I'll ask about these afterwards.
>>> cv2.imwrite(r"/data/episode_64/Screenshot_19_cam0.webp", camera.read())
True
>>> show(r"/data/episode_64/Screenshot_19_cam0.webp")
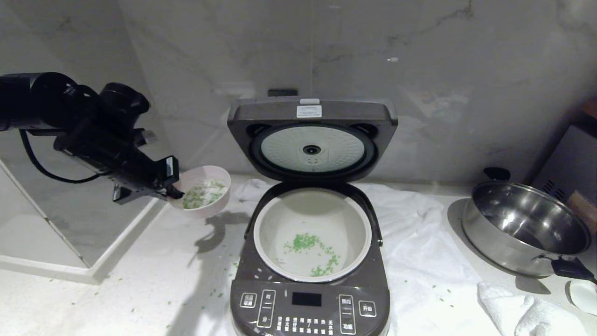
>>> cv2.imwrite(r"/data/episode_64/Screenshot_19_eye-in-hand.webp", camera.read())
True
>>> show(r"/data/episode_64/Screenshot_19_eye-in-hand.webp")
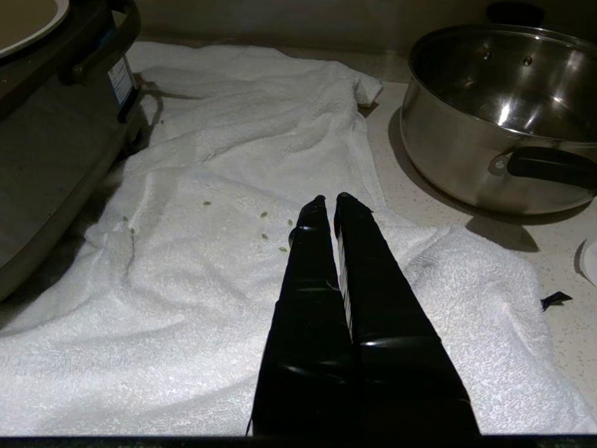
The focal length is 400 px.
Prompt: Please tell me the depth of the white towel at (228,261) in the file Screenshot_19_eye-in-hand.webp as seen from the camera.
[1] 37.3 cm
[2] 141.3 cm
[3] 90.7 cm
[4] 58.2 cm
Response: [1]

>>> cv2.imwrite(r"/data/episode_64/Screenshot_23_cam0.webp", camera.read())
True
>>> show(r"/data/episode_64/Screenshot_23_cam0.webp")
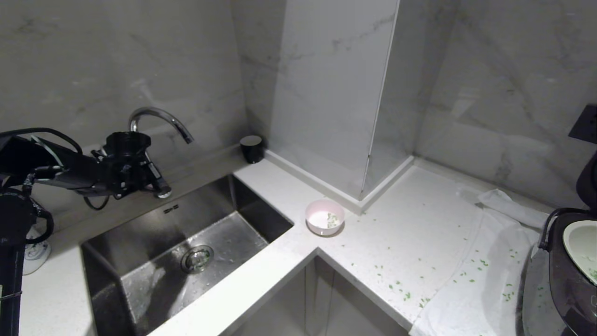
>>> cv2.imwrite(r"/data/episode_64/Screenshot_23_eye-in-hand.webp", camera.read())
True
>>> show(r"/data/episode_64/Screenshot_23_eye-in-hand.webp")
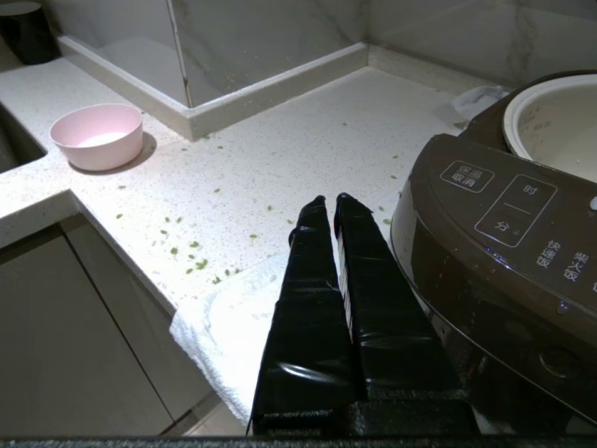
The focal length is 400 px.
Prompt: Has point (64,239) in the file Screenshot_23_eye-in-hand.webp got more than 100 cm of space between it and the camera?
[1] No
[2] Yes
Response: [1]

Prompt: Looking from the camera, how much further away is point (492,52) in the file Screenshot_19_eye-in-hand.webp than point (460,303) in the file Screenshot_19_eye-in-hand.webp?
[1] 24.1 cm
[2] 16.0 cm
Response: [1]

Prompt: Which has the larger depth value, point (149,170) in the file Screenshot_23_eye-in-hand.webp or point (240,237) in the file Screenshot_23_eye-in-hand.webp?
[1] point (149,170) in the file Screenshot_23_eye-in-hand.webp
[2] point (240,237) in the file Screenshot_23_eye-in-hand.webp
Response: [1]

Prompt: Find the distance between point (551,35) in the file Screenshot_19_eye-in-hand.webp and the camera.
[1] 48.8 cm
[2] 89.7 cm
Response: [1]

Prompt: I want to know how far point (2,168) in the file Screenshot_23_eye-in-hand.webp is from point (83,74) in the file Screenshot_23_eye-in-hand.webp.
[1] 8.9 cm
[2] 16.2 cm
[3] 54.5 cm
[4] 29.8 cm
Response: [4]

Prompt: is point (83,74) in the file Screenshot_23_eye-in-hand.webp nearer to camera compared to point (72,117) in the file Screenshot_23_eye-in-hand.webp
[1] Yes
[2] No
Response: [2]

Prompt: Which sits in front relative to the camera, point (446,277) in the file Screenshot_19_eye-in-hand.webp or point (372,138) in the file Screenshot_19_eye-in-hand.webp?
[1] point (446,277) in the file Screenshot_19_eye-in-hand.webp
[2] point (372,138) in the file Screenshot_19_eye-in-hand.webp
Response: [1]

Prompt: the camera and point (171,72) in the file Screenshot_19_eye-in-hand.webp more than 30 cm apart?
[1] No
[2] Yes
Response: [2]

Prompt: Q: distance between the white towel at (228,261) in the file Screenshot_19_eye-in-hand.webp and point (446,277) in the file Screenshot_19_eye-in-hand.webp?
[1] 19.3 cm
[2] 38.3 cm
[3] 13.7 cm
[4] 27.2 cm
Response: [1]

